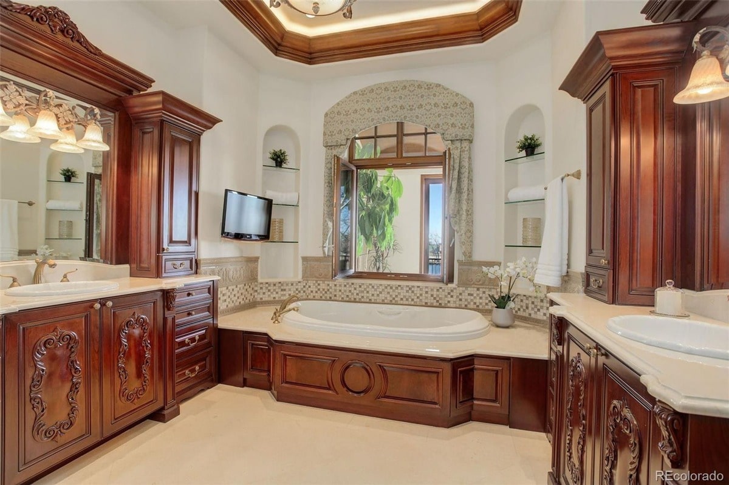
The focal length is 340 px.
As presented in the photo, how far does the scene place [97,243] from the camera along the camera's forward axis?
2.46 metres

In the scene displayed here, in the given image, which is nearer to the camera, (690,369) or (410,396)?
(690,369)

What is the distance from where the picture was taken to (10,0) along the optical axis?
1864mm

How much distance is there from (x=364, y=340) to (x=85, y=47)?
8.96 ft

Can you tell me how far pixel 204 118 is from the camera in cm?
287

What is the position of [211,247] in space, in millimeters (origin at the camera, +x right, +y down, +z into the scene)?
(-1415, 50, 3133)

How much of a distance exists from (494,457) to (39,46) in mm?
3643

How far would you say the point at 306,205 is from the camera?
397cm

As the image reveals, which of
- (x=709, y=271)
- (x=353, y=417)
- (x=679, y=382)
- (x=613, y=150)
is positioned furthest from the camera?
(x=353, y=417)

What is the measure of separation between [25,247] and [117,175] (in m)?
0.76

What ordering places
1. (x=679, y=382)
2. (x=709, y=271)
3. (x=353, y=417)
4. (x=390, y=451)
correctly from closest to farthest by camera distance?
(x=679, y=382) < (x=709, y=271) < (x=390, y=451) < (x=353, y=417)

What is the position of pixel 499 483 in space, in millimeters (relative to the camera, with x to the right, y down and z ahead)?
(717, 1279, 1801)

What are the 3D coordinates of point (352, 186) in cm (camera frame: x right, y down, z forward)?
(-14, -68, 408)

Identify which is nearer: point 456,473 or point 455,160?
point 456,473

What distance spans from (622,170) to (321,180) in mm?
2890

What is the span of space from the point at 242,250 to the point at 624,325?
319cm

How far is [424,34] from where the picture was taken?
10.6 ft

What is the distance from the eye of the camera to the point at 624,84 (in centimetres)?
174

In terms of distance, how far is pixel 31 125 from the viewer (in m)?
2.07

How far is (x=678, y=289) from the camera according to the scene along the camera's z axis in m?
1.44

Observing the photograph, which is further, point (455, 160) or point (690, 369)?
point (455, 160)

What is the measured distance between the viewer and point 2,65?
1.92 m

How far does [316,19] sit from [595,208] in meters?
3.03
